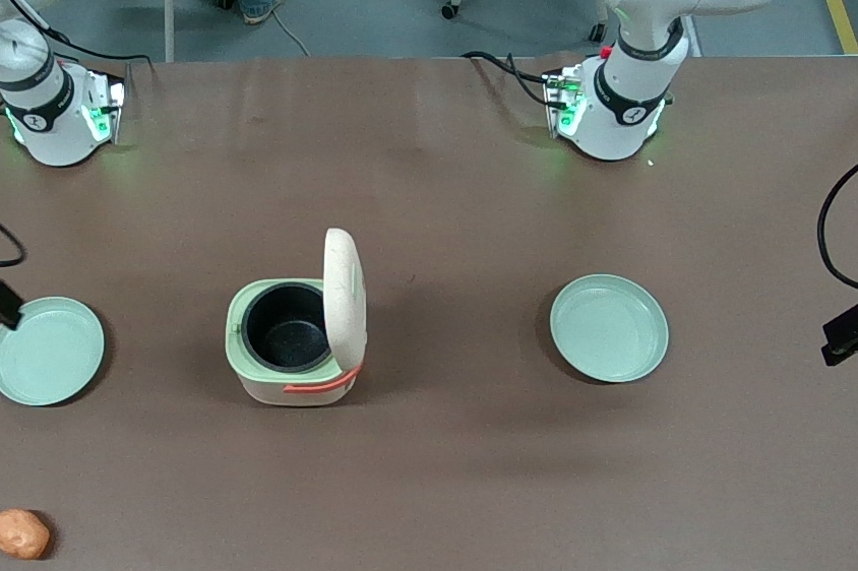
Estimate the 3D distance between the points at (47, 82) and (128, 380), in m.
0.522
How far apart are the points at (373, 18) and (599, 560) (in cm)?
216.5
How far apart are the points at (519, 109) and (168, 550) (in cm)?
105.4
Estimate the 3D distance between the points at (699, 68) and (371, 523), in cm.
113.5
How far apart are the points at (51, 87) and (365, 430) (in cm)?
79.4
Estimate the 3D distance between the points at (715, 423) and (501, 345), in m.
0.363
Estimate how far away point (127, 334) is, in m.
1.179
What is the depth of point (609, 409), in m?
1.101
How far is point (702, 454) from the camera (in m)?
1.074
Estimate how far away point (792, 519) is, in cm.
103.7
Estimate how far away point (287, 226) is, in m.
1.233
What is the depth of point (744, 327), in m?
1.156
